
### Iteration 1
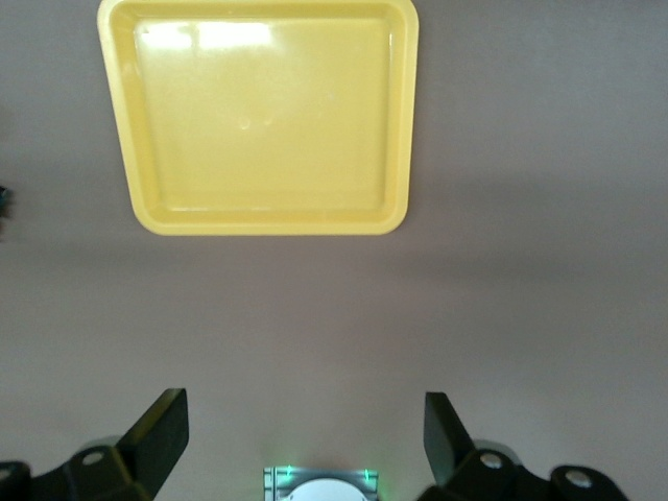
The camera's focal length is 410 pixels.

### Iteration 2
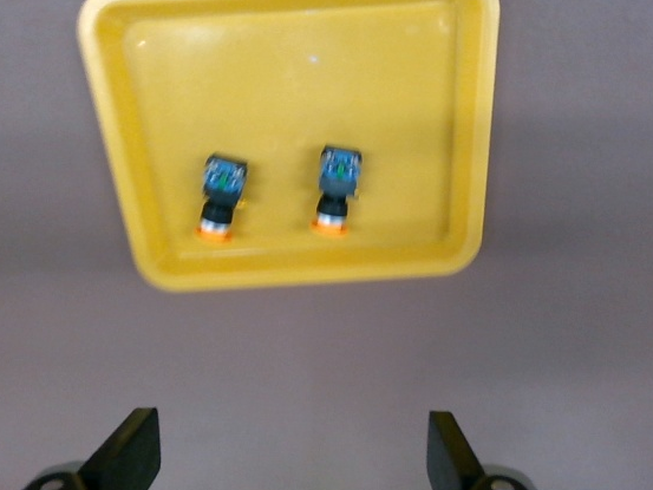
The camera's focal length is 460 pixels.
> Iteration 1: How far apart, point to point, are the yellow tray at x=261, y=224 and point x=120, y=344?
approximately 29.6 centimetres
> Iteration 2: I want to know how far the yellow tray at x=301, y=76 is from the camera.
approximately 40.9 centimetres
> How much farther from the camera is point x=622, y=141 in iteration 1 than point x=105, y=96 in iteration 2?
10.2 centimetres
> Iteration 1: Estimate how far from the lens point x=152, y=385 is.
approximately 61.8 centimetres
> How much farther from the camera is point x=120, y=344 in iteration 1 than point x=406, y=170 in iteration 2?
14.8 centimetres
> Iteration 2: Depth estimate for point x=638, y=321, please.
approximately 50.8 centimetres
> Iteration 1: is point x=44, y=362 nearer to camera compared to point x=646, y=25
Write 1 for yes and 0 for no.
0
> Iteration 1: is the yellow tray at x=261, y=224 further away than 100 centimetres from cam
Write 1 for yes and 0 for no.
0
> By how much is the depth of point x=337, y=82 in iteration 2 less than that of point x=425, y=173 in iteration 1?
8.9 centimetres
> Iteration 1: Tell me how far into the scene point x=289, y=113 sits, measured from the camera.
approximately 47.5 centimetres
